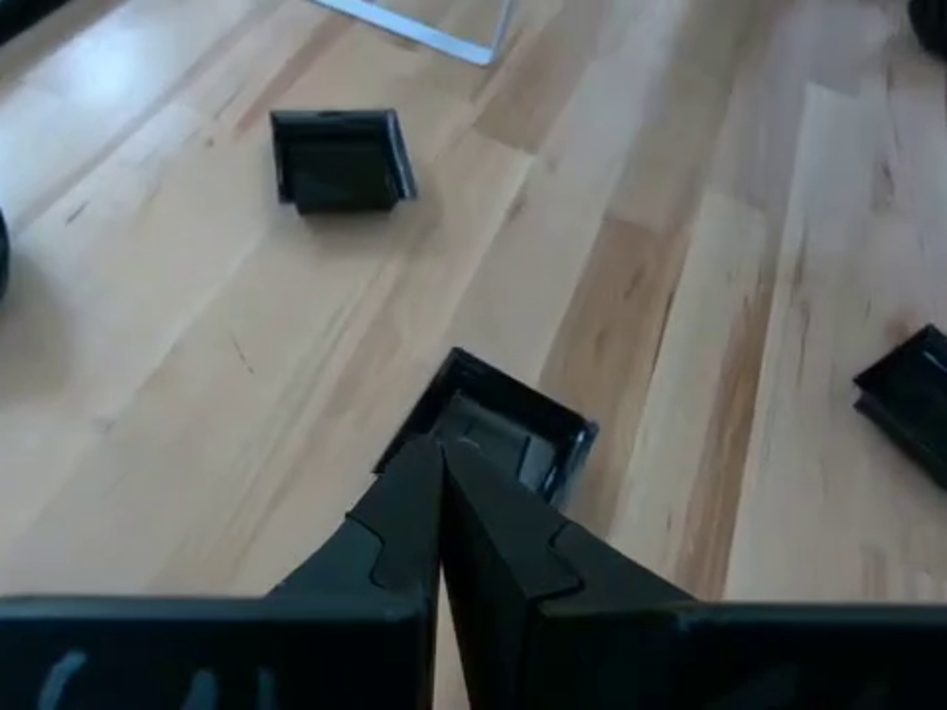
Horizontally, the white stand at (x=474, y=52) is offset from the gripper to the right.
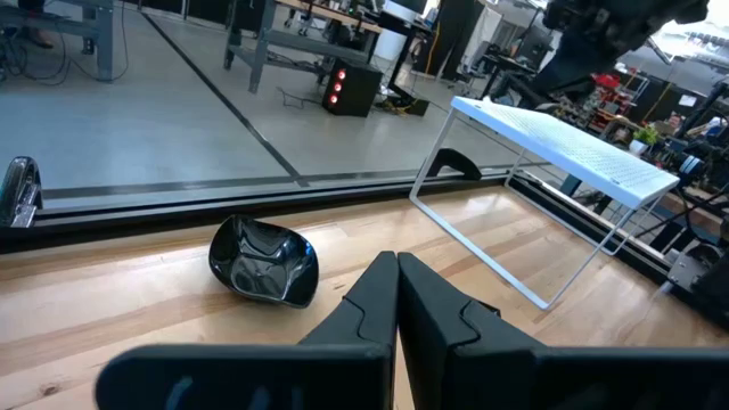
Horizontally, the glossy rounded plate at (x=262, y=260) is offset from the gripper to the left.
